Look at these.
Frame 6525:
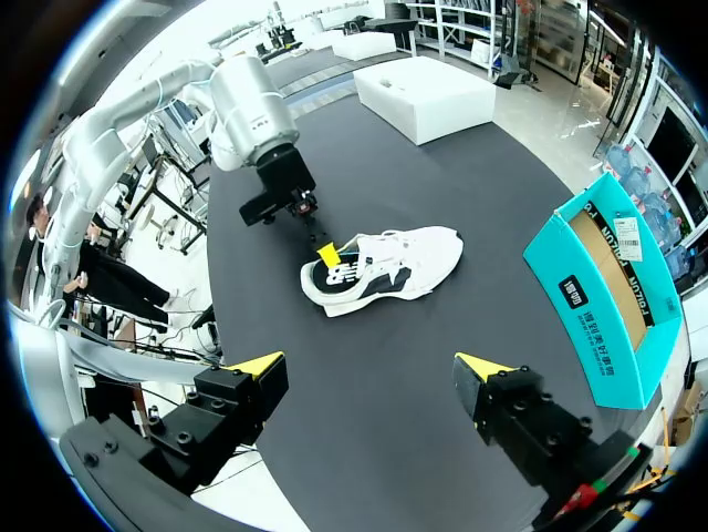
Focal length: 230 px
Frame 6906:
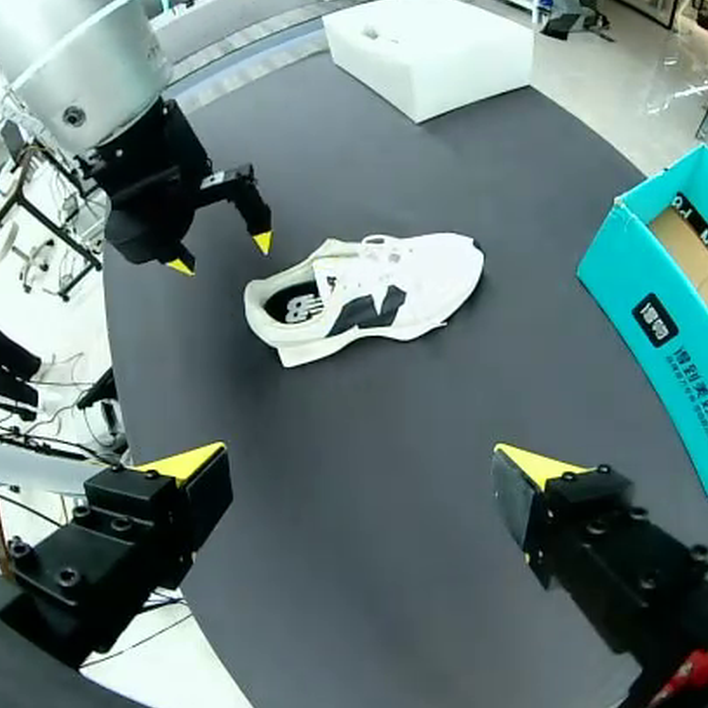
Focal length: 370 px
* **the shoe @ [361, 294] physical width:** 11.2 centimeters
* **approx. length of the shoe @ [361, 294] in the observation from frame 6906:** 28.6 centimeters
